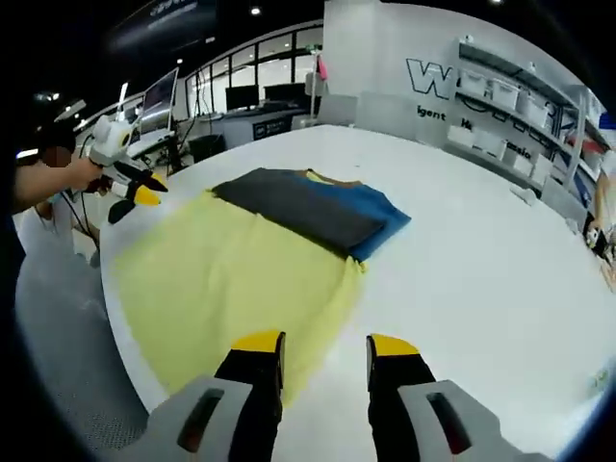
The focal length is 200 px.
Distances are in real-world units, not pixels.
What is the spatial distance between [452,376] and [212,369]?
0.218 meters

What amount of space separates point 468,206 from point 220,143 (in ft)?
8.607

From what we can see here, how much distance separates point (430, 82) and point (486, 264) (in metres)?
2.603

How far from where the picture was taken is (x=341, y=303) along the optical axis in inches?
7.52

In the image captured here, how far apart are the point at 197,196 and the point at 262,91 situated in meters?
4.249

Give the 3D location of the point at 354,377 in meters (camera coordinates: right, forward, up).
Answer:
(0.029, 0.138, -0.113)

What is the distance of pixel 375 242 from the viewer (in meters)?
0.256

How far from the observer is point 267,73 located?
9.830ft

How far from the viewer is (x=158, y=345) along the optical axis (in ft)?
0.457

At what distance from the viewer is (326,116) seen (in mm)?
2204

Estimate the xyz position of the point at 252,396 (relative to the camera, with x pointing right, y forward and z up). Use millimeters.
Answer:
(-23, 52, -53)

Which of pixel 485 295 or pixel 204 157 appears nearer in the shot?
pixel 485 295

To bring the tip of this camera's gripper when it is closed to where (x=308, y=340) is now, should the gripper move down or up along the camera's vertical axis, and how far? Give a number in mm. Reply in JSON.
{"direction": "down", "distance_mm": 31}

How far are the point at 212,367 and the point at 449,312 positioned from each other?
243 millimetres

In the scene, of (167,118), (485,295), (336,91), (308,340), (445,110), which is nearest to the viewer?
(308,340)

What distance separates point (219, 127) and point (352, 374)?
9.010 ft

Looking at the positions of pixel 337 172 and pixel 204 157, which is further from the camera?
pixel 204 157

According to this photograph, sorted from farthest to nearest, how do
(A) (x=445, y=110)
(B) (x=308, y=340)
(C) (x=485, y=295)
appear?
(A) (x=445, y=110) → (C) (x=485, y=295) → (B) (x=308, y=340)

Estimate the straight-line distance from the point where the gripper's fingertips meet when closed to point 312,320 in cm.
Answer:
5.6

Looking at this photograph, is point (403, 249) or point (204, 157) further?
point (204, 157)

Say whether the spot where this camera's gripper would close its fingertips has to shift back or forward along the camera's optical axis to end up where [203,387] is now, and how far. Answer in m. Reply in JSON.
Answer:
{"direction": "back", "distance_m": 0.077}

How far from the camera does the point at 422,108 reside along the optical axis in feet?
6.100

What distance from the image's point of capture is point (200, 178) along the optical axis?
45.0 cm

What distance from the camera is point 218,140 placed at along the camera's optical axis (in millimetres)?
2065

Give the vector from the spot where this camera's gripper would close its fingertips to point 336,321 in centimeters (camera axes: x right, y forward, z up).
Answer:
(0.5, 5.0, -2.0)

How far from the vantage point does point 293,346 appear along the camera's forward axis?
0.158 m

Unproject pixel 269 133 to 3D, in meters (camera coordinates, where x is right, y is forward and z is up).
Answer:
(-0.570, 2.081, 1.246)
